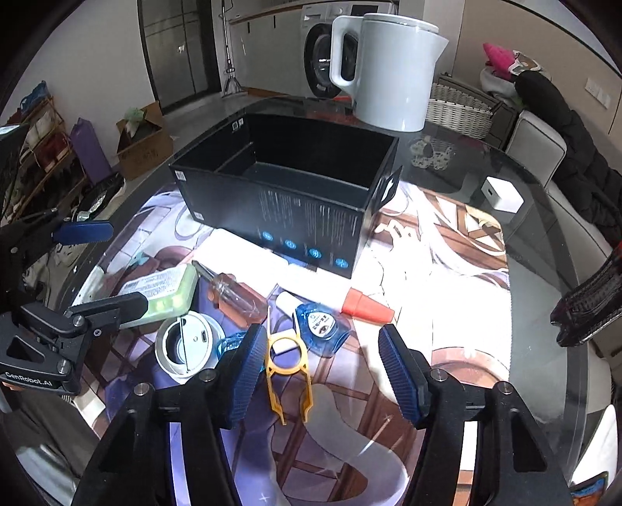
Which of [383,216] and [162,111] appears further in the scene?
[162,111]

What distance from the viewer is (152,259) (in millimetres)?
197

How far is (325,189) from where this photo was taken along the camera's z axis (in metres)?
0.242

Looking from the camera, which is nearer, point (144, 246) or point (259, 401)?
point (259, 401)

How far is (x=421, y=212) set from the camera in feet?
0.770

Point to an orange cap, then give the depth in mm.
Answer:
(366, 306), 158 mm

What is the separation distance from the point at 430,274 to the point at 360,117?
33.7cm

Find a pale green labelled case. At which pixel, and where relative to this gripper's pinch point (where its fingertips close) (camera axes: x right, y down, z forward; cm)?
[163, 292], offset (-11.4, -2.0, 1.4)

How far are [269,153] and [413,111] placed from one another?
0.902 feet

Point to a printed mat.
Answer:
(428, 296)

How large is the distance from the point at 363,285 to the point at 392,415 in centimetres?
10.1

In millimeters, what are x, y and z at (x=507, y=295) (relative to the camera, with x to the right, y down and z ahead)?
(181, 25, 180)

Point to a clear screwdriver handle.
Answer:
(233, 292)

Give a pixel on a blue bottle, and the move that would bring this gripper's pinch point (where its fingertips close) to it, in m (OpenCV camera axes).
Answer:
[321, 325], offset (-0.002, -0.001, 0.020)

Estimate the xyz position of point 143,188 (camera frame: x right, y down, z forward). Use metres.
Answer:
(-0.272, -0.124, 0.272)

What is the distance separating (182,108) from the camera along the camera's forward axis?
160.5 centimetres

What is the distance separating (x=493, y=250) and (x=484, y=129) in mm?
858

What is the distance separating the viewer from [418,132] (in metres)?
0.362

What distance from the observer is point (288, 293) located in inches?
6.63

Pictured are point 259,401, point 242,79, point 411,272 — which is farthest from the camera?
point 242,79

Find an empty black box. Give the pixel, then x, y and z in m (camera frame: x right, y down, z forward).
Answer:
[288, 195], at (-0.021, -0.046, 0.141)

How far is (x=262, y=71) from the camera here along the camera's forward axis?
147.0cm

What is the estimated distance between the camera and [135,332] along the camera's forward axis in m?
0.156
